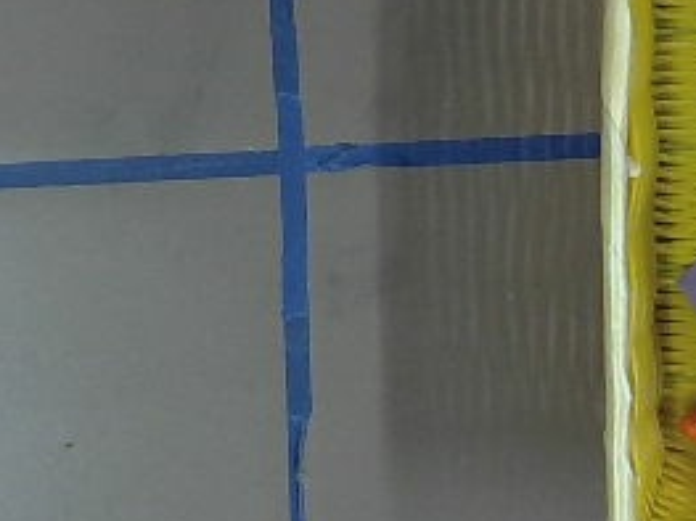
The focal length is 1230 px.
* **the spot at pixel 557,64 distance to camera:** 47.9cm
* **measured distance the spot at pixel 422,294 to the spot at pixel 191,376:** 9.5cm
* **measured depth of the spot at pixel 46,117:** 45.8cm
* **the spot at pixel 191,376 observed depth:** 48.0cm
* **camera depth of the spot at pixel 522,226:** 48.7cm
